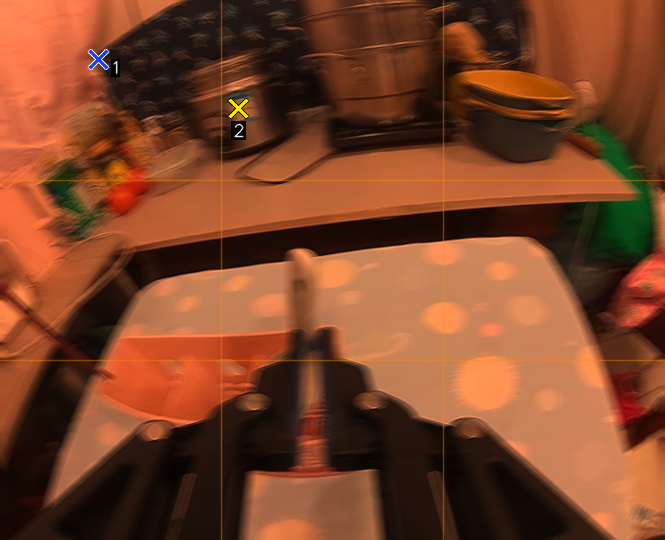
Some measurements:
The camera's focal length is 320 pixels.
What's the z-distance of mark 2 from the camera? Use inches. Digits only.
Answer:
25.7
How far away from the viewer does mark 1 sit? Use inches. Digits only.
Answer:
29.0
